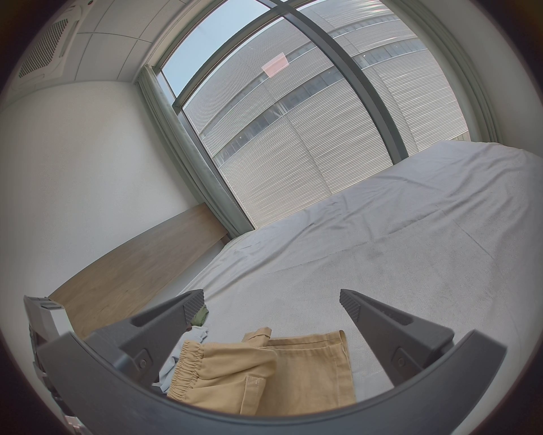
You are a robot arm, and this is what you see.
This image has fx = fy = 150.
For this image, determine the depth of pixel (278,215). approximately 132.8 centimeters
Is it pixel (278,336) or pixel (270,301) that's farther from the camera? pixel (270,301)
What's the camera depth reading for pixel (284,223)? approximately 99.9 centimeters
